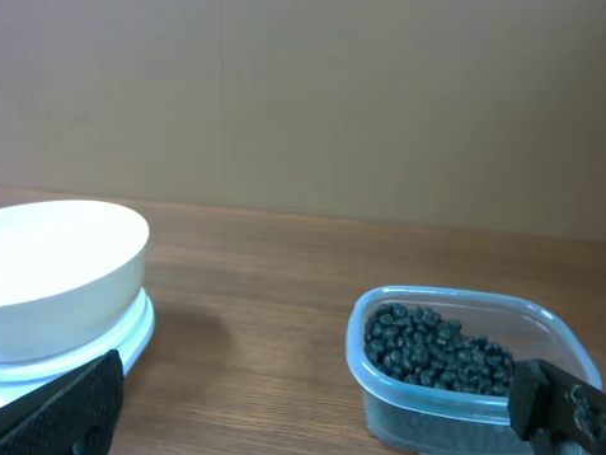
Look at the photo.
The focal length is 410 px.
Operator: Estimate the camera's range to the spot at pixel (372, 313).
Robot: About 31.4cm from the camera.
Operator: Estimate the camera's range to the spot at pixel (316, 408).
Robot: About 31.1cm from the camera.
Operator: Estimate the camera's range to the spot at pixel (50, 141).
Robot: About 65.9cm from the camera.
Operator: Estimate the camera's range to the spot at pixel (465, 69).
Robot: About 52.1cm from the camera.
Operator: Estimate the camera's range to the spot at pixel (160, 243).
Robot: About 53.6cm from the camera.
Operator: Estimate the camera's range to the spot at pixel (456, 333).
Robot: About 30.9cm from the camera.
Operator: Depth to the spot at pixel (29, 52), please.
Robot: It's 60.4cm away.
